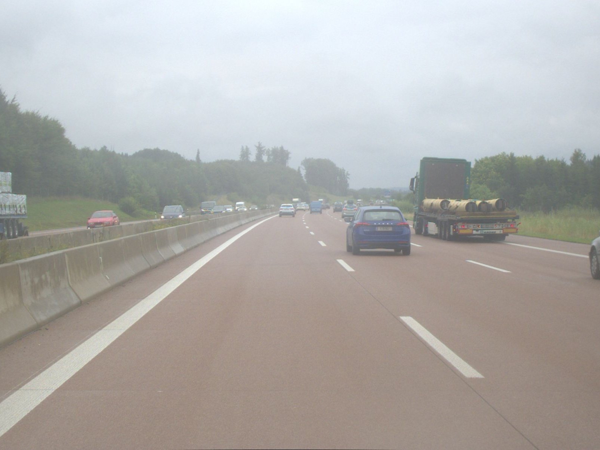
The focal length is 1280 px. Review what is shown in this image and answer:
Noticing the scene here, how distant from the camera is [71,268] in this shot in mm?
18599

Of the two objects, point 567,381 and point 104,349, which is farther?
point 104,349

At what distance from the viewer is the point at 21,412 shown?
9366 millimetres

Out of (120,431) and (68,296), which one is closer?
(120,431)

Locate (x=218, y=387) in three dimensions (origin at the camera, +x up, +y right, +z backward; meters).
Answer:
(-1.34, -0.68, -10.68)

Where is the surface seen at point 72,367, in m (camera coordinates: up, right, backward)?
(-1.32, -2.13, -12.00)

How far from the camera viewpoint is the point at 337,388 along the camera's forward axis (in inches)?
417

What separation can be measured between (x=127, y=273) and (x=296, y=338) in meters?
9.55

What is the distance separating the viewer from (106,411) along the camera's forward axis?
373 inches

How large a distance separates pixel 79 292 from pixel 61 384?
25.5 feet

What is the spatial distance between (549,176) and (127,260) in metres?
30.6

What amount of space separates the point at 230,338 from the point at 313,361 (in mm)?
2377

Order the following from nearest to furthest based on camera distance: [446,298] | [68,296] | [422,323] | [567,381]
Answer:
[567,381], [422,323], [68,296], [446,298]

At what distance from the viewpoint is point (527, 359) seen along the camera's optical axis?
12.9m

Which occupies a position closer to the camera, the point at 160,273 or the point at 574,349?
the point at 574,349

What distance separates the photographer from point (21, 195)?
71140mm

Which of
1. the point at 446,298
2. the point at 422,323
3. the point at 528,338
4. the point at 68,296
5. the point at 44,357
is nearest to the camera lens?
the point at 44,357

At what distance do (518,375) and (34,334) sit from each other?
5821 millimetres

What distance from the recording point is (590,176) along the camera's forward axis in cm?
5191

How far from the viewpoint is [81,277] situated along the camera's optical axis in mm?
19066

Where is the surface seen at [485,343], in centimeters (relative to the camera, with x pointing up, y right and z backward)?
(-131, 206, -1431)

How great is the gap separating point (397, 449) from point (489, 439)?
0.72 m

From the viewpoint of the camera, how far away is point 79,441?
8.25 metres
